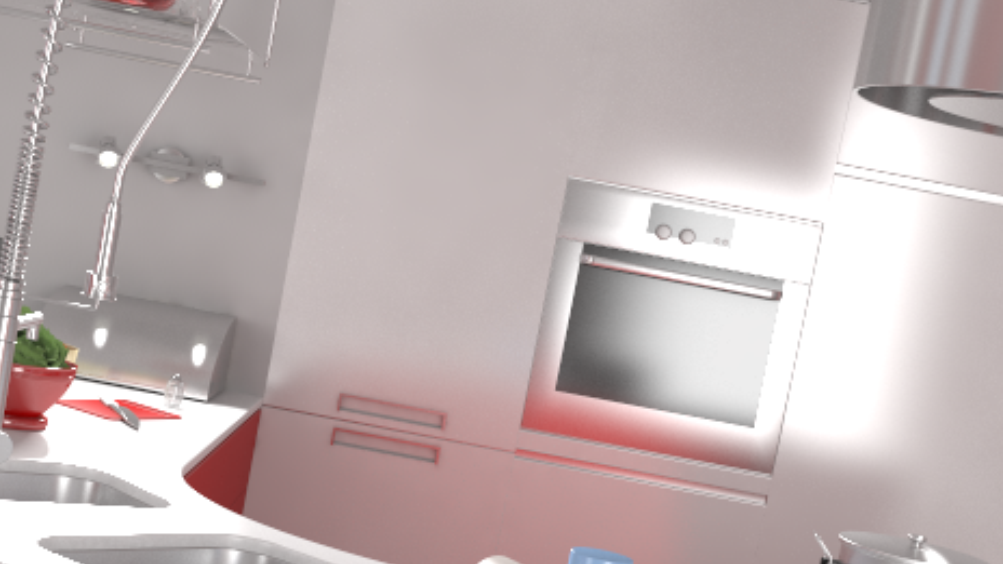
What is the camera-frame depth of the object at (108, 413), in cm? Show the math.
Edges: (55, 405), (182, 417)
Physical span parallel to the image plane: about 25.1 cm
Span in the image = sqrt((182 - 55)^2 + (417 - 405)^2) = 128 px
Focal length: about 1920 px
Depth = focal length * physical span / span in the image = 1920 * 25.1 / 128 = 376.5 cm
